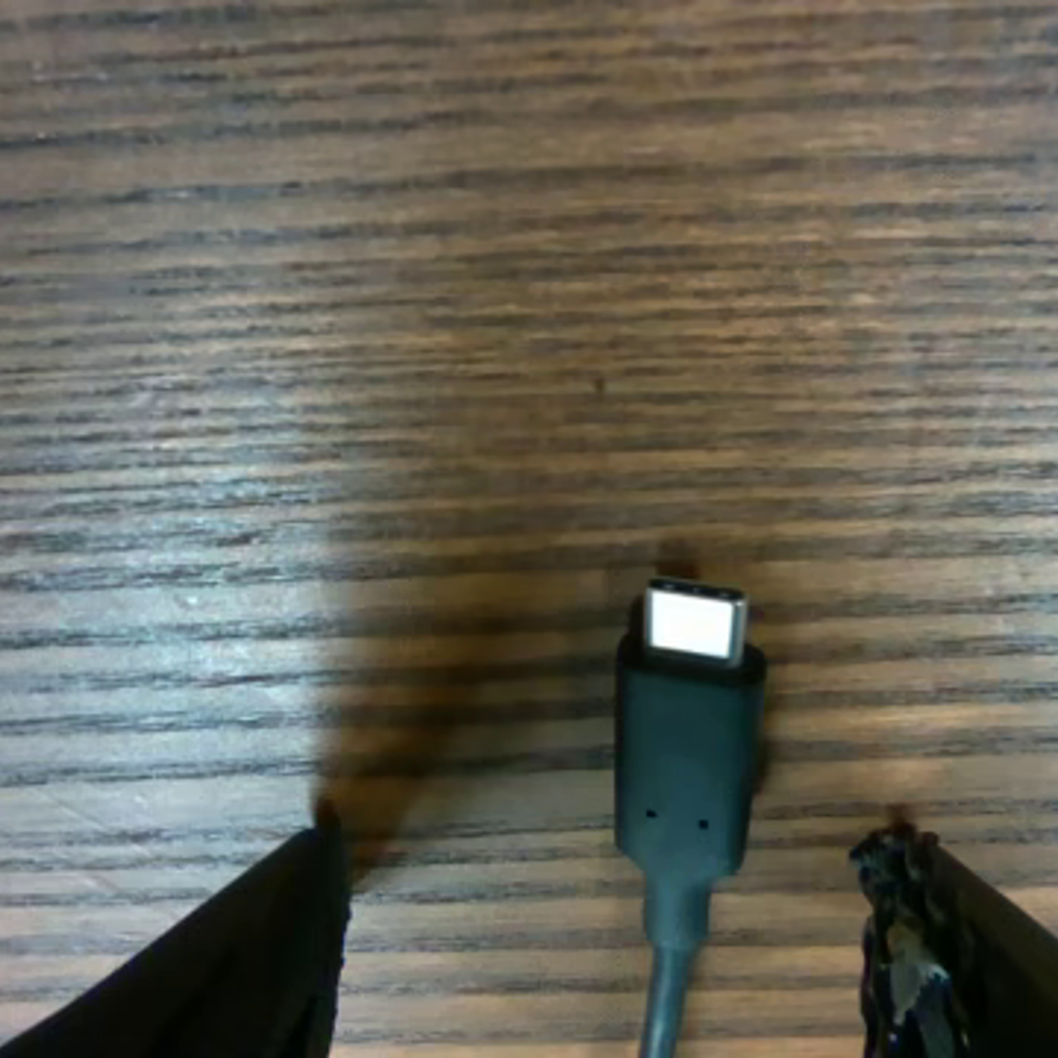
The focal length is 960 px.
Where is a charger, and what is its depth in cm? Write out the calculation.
Position in the image: (692, 671)
Opposite edges: (616, 816), (748, 822)
Apparent size = √((748 - 616)² + (822 - 816)²) = 132 px
Physical size ≈ 1.2 cm
Depth = focal length · physical size / apparent size = 960 · 1.2 / 132 = 8.7 cm
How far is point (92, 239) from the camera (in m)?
0.068
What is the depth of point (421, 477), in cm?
7.6
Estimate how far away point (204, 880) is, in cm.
10.0
